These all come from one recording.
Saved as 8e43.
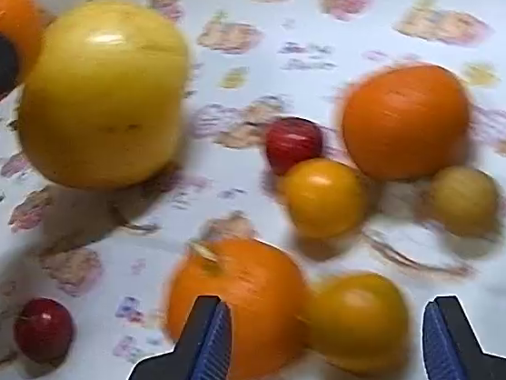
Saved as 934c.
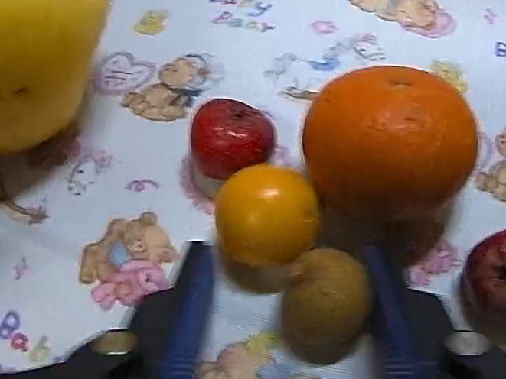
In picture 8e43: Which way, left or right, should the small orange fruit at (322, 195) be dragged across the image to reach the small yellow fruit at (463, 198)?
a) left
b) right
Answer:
b
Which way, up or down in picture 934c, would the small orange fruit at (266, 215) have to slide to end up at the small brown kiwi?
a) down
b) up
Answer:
a
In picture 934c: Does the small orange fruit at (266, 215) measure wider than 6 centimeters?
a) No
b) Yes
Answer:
a
